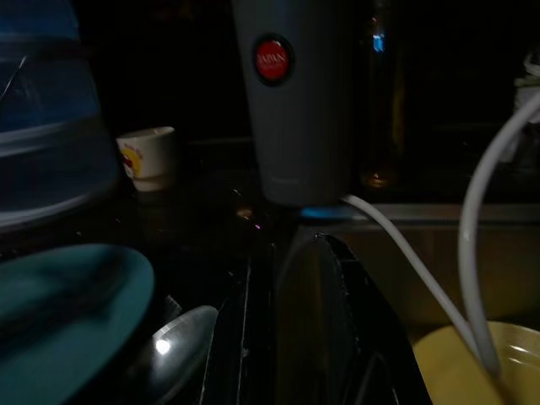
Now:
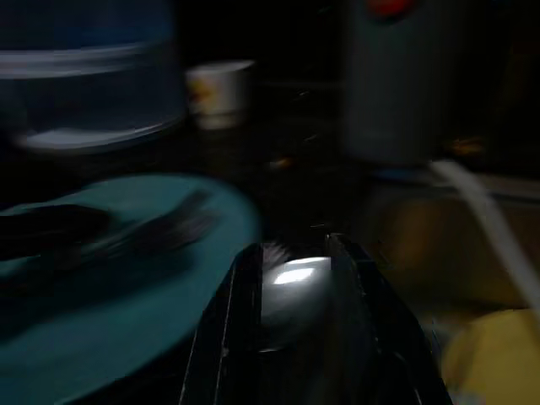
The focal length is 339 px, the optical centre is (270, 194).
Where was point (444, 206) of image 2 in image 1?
[362, 237]
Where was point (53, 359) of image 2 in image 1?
out of view
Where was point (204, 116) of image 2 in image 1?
[137, 180]
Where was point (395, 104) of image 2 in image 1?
[299, 151]
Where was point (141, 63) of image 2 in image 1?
[66, 139]
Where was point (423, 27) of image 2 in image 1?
[307, 85]
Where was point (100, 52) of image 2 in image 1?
[23, 133]
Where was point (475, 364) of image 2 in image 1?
hidden
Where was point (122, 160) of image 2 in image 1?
[51, 233]
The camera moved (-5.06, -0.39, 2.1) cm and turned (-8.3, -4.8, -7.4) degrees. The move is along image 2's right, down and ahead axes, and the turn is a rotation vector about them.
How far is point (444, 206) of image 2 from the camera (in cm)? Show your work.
Match in image 1: (362, 237)
Lens distortion: small
Without the rotation = (362, 237) rotated by (8.3, 4.8, 7.4) degrees = (389, 202)
Parallax in x = 389 - 444 = -55 px
Pixels from centre = 389 - 270 = 119 px
Depth = (focal length · move right - pixels from centre · move ahead) / parallax = (339 · (-5.06) - 119 · 2.1) / (-55) = (-1715.34 - 249.9) / (-55) = -1965.24 / (-55) = 35.7 cm
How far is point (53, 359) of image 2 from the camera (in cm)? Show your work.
Match in image 1: out of view, so can't triangulate
Depth ≈ 15.0 cm
